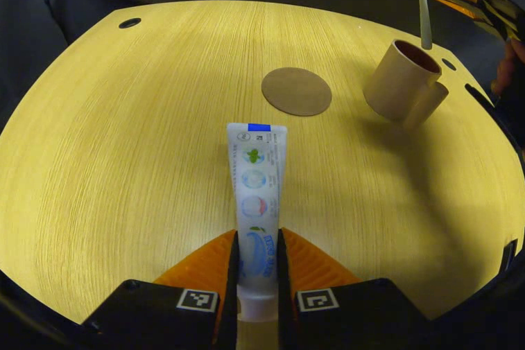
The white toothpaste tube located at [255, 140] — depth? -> 13.3 cm
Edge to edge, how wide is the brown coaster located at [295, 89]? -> 9.7 cm
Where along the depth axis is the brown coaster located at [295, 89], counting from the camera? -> 28.6 cm
